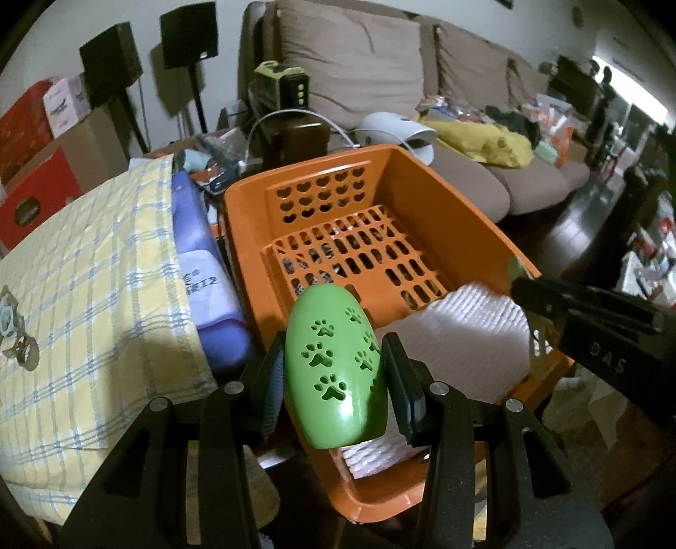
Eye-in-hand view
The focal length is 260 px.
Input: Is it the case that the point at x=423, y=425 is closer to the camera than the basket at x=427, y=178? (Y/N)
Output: Y
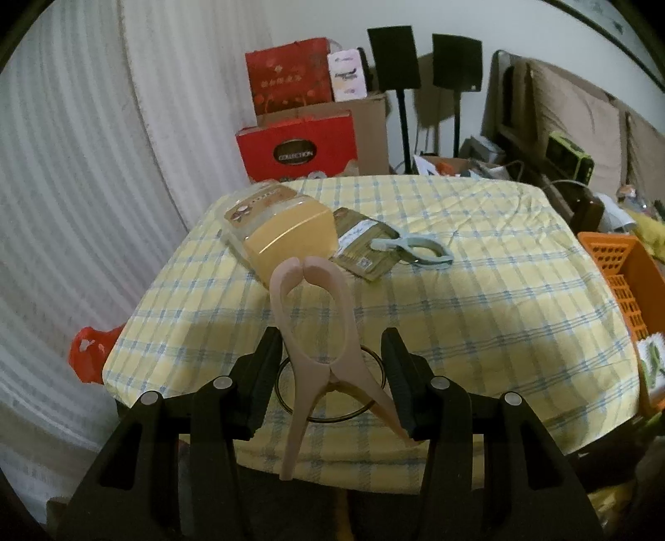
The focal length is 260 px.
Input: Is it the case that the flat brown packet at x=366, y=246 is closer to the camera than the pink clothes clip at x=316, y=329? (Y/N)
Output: N
